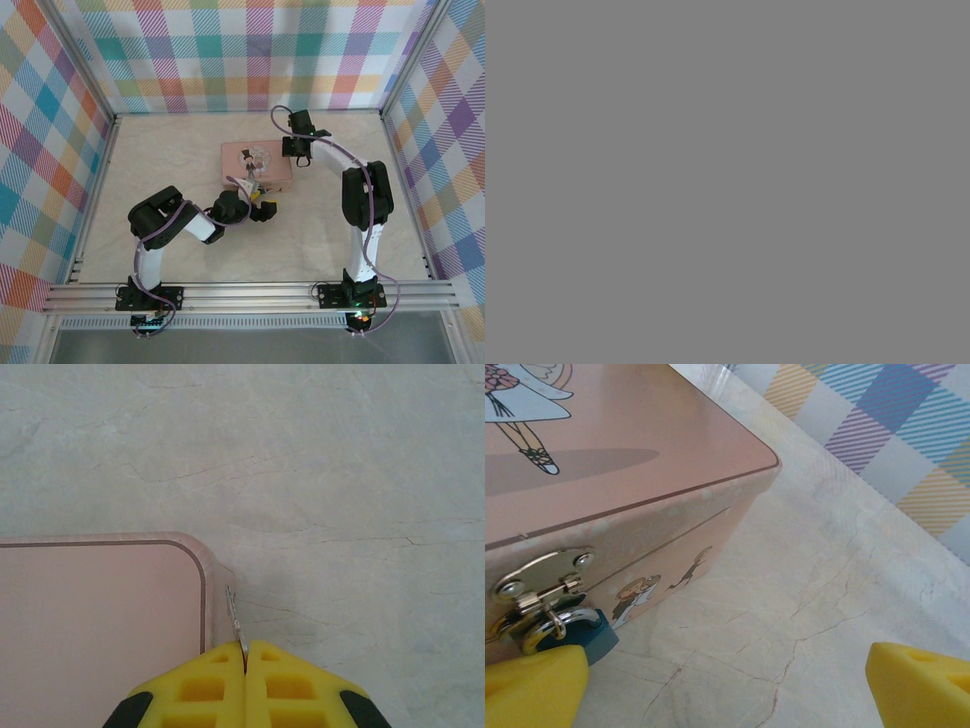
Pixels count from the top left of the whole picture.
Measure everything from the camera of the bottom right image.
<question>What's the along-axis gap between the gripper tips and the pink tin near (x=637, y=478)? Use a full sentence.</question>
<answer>The axial distance from the jaws to the pink tin near (x=637, y=478) is 2.1 cm.</answer>
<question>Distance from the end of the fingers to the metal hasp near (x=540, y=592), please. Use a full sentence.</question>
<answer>The distance from the fingertips to the metal hasp near (x=540, y=592) is 5.5 cm.</answer>
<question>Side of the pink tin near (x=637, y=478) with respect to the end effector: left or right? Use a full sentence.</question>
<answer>Relative to the gripper, the pink tin near (x=637, y=478) is on the left.</answer>
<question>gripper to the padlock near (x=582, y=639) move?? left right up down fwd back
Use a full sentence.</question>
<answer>To bring the fingertips to the padlock near (x=582, y=639), the gripper must move 4.5 cm to the left, 0.5 cm up and 0.3 cm forward.</answer>
